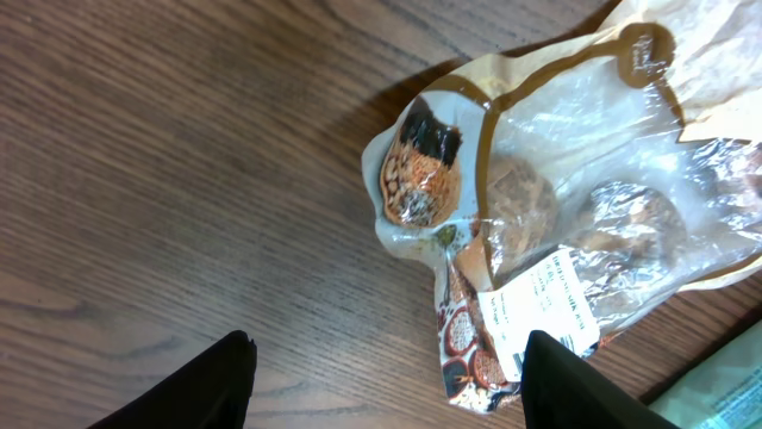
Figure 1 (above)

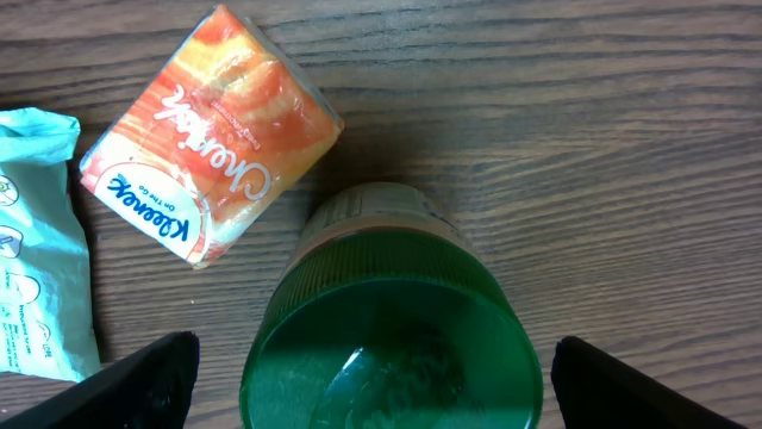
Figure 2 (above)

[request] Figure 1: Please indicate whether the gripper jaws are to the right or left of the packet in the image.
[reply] Left
